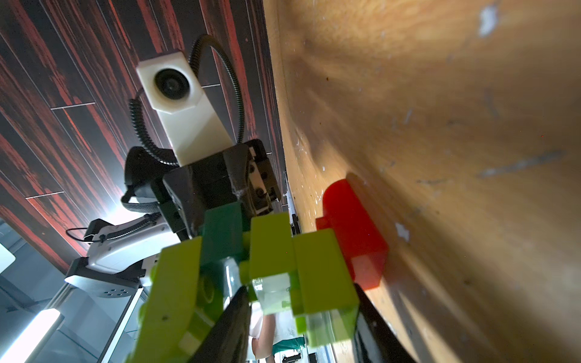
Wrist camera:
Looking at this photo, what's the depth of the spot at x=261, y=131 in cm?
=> 71.6
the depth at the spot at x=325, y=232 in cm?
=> 8.8
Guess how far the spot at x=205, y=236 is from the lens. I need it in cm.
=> 9.5
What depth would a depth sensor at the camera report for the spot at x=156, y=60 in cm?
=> 13.3
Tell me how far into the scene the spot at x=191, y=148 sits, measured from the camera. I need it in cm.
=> 16.3
